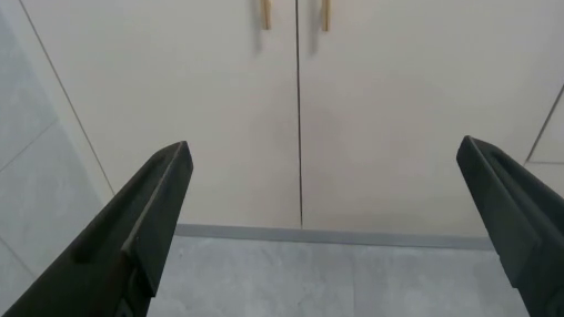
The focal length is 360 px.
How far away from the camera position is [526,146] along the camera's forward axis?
58.7 centimetres

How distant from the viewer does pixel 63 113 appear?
2.122ft

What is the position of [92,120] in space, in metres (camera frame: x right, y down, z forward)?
(-0.330, -0.066, 0.648)

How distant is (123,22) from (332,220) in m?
0.52

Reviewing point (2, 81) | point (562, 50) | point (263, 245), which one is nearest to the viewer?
point (562, 50)

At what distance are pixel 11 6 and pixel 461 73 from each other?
657 millimetres

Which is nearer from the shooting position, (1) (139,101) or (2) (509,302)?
(1) (139,101)

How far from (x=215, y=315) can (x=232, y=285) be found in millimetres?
73

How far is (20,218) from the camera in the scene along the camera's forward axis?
591 millimetres

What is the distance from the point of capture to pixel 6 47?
1.811 feet

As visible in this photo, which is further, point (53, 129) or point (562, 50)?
point (53, 129)

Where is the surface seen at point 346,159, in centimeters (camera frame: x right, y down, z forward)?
(11.7, 0.2, 64.6)

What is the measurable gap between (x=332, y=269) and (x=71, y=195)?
55.5 cm

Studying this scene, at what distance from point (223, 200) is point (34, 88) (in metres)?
0.37

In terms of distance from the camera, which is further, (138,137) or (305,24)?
(138,137)

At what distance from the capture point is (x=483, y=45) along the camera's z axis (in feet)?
1.61

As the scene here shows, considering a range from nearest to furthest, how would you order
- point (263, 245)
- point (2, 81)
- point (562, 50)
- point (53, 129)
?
point (562, 50) < point (2, 81) < point (53, 129) < point (263, 245)

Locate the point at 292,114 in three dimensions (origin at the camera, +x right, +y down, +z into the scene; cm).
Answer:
(1.8, -7.2, 59.9)

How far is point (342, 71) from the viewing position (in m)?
0.54

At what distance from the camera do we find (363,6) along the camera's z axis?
1.569 feet

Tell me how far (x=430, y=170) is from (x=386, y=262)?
0.28m

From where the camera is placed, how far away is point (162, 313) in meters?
0.76

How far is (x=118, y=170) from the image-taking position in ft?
2.36
